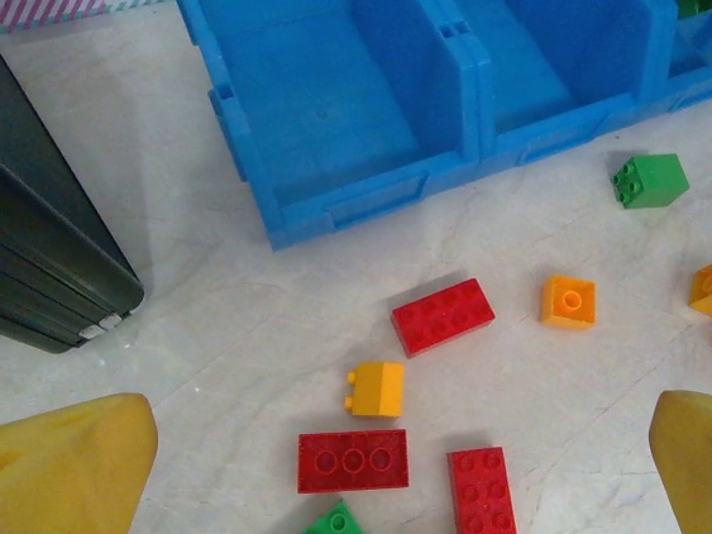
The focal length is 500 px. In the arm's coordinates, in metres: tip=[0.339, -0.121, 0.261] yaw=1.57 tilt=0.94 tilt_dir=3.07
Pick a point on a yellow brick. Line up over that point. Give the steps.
Yellow brick: at (377, 389)
Spot straight below the gripper: (363, 469)
Gap right in the picture: about 0.007 m
Gap up in the picture: about 0.044 m
Picture right, in the arm's axes = (cos(yaw), sin(yaw)) = (cos(1.57), sin(1.57)) = (0.001, 1.000)
Picture up, in the arm's axes = (-sin(yaw), cos(yaw)) = (-1.000, 0.001)
Move = gap right * picture right + gap up * picture up = 0.007 * (0.001, 1.000) + 0.044 * (-1.000, 0.001) = (-0.044, 0.007) m
New position = tip + move = (0.339, -0.121) + (-0.044, 0.007) = (0.295, -0.114) m
Distance to move = sqrt((-0.044)^2 + 0.007^2) = 0.045 m
Lined up to begin with (within 0.02 m)? 0.045 >= 0.02, so no
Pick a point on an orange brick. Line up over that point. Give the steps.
Orange brick: at (568, 301)
Spot straight below the gripper: (363, 469)
Gap right in the picture: about 0.142 m
Gap up in the picture: about 0.107 m
Picture right, in the arm's axes = (cos(yaw), sin(yaw)) = (cos(1.57), sin(1.57)) = (0.001, 1.000)
Picture up, in the arm's axes = (-sin(yaw), cos(yaw)) = (-1.000, 0.001)
Move = gap right * picture right + gap up * picture up = 0.142 * (0.001, 1.000) + 0.107 * (-1.000, 0.001) = (-0.107, 0.142) m
New position = tip + move = (0.339, -0.121) + (-0.107, 0.142) = (0.232, 0.021) m
Distance to move = sqrt((-0.107)^2 + 0.142^2) = 0.178 m
Lined up to begin with (within 0.02 m)? 0.178 >= 0.02, so no
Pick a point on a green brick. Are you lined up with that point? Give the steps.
Green brick: at (650, 180)
Spot straight below the gripper: (363, 469)
Gap right in the picture: about 0.213 m
Gap up in the picture: about 0.199 m
Picture right, in the arm's axes = (cos(yaw), sin(yaw)) = (cos(1.57), sin(1.57)) = (0.001, 1.000)
Picture up, in the arm's axes = (-sin(yaw), cos(yaw)) = (-1.000, 0.001)
Move = gap right * picture right + gap up * picture up = 0.213 * (0.001, 1.000) + 0.199 * (-1.000, 0.001) = (-0.199, 0.213) m
New position = tip + move = (0.339, -0.121) + (-0.199, 0.213) = (0.140, 0.092) m
Distance to move = sqrt((-0.199)^2 + 0.213^2) = 0.291 m
Lined up (within 0.02 m)? 0.291 >= 0.02, so no
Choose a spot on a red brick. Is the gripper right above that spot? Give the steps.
Red brick: at (441, 314)
Spot straight below the gripper: (363, 469)
Gap right in the picture: about 0.050 m
Gap up in the picture: about 0.094 m
Picture right, in the arm's axes = (cos(yaw), sin(yaw)) = (cos(1.57), sin(1.57)) = (0.001, 1.000)
Picture up, in the arm's axes = (-sin(yaw), cos(yaw)) = (-1.000, 0.001)
Move = gap right * picture right + gap up * picture up = 0.050 * (0.001, 1.000) + 0.094 * (-1.000, 0.001) = (-0.094, 0.050) m
New position = tip + move = (0.339, -0.121) + (-0.094, 0.050) = (0.245, -0.071) m
Distance to move = sqrt((-0.094)^2 + 0.050^2) = 0.106 m
Lined up (within 0.02 m)? 0.106 >= 0.02, so no
